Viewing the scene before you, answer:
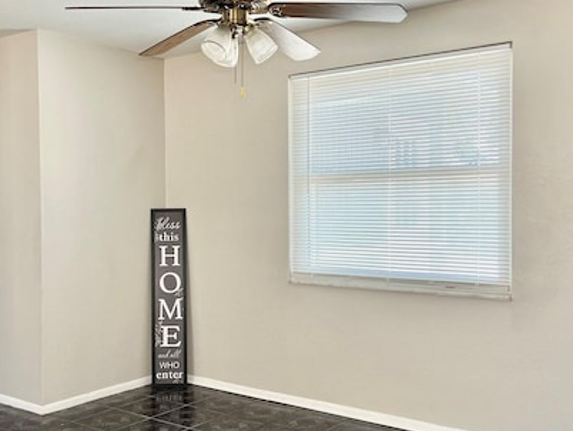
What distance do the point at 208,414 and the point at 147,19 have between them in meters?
2.43

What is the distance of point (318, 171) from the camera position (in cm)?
422

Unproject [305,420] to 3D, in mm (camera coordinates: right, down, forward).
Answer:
(114, 1245, 4024)

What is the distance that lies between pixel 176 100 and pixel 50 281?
1.65 metres

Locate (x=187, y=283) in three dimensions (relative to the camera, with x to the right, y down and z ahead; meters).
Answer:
(-0.74, 0.50, 4.87)

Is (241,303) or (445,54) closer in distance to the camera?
(445,54)

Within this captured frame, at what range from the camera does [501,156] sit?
3.58 metres

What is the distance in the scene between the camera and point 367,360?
4032 mm

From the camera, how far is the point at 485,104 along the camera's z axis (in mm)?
3628

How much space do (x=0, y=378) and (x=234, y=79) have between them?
8.48 feet

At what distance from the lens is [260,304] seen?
4515 millimetres

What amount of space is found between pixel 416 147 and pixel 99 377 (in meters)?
2.60

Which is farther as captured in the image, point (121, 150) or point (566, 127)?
point (121, 150)

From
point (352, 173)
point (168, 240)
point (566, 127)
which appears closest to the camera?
point (566, 127)

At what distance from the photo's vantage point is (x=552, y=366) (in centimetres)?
344

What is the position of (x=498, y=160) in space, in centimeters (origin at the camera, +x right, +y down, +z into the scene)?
(112, -29, 359)

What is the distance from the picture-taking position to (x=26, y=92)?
412 cm

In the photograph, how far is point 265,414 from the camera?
13.5ft

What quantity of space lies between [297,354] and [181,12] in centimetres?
225

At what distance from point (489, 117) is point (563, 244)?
76cm

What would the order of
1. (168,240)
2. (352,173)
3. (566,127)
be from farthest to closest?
(168,240)
(352,173)
(566,127)

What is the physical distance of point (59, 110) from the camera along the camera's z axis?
4180 mm

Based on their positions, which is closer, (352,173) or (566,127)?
(566,127)
